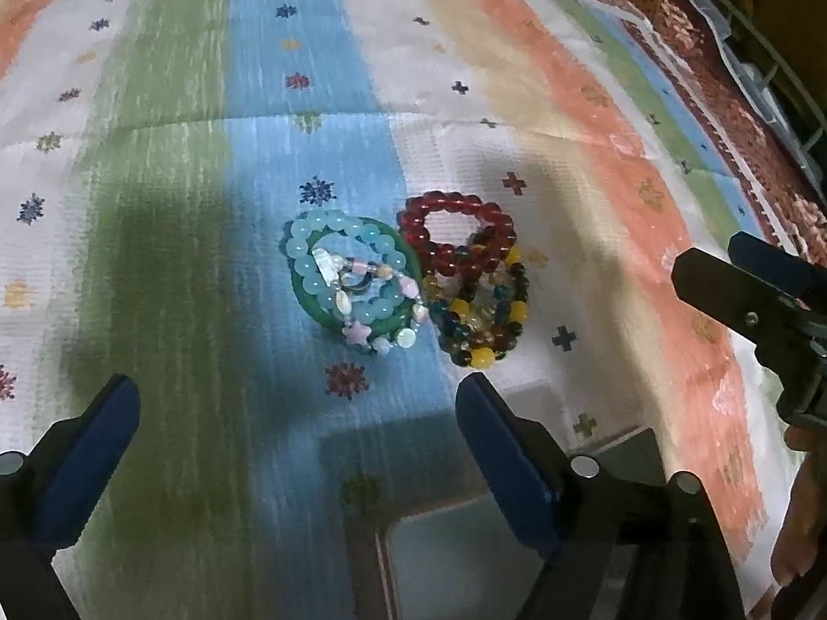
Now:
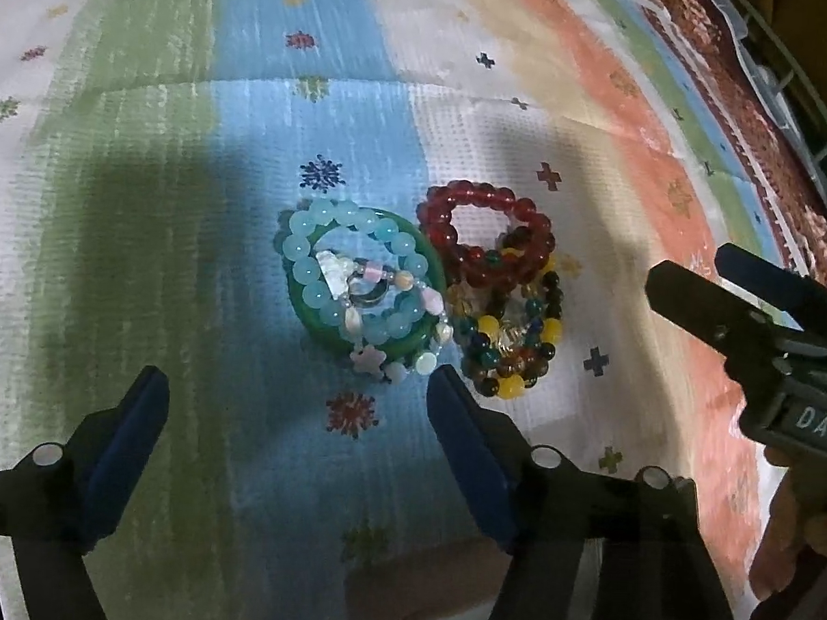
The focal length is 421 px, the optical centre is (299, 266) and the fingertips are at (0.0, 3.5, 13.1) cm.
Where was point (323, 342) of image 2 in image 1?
[321, 321]
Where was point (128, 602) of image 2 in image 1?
[157, 540]
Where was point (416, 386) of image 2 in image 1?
[400, 359]
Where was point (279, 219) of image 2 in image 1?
[283, 228]
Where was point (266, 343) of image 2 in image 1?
[275, 322]
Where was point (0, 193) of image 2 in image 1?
[50, 211]
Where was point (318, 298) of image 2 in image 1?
[315, 286]
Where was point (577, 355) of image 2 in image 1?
[545, 332]
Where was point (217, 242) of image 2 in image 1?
[233, 246]
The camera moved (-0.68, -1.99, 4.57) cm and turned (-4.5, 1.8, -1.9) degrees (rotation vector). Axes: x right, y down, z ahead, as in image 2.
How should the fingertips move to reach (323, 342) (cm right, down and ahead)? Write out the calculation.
Match in image 1: (321, 321)
Lens distortion: small
Without the rotation = (321, 321) rotated by (4.5, -1.8, 1.9) degrees = (306, 288)
Shift in y = 288 - 342 = -54 px
Pixels from centre = 288 - 266 = 22 px
Depth = (focal length * move down - pixels from centre * move ahead) / shift = (421 * (-1.99) - 22 * 4.57) / (-54) = (-837.79 - 100.54) / (-54) = -938.33 / (-54) = 17.4 cm
Right of the camera = (x - centre x) * depth / focal length = (323 - 299) * 17.4 / 421 = 1.0 cm
Down from the camera = (y - centre y) * depth / focal length = (342 - 266) * 17.4 / 421 = 3.1 cm
Offset = (right, down, depth) - fingertips = (1.0, 3.1, 17.4) - (0.0, 3.5, 13.1) = (1.0, -0.4, 4.3) cm
Is that point where the fingertips would close? no
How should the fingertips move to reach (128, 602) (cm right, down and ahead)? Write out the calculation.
Match in image 1: (157, 540)
Lens distortion: too large to triangulate
Estimated depth ≈ 11.5 cm
Right of the camera ≈ -6.7 cm
Down from the camera ≈ 13.2 cm
Offset = (right, down, depth) - fingertips = (-6.7, 13.2, 11.5) - (0.0, 3.5, 13.1) = (-6.7, 9.7, -1.6) cm
Is that point where the fingertips would close? no
